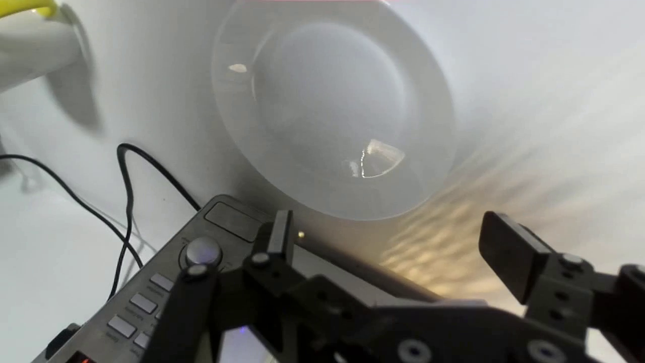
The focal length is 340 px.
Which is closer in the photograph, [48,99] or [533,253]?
[533,253]

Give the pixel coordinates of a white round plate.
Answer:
(323, 90)

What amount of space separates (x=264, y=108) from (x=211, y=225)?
13.8 cm

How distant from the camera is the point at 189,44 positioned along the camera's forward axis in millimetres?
289

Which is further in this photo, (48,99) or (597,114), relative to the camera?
(48,99)

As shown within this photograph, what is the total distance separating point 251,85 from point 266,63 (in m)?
0.026

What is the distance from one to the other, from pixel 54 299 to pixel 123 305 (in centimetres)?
42.3

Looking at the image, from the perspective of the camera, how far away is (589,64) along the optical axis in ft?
0.574

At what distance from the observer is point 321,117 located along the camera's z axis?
271 millimetres

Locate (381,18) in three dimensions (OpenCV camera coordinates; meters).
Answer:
(0.038, -0.096, 0.205)

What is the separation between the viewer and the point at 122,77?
360 mm

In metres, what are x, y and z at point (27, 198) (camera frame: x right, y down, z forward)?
(-0.599, 0.037, 0.714)

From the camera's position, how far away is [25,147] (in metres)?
0.627

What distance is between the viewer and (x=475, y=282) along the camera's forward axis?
1.019 ft

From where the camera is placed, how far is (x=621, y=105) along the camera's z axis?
0.590 ft

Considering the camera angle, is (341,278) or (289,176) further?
(341,278)

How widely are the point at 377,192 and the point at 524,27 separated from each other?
0.151 metres

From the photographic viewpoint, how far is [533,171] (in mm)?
223
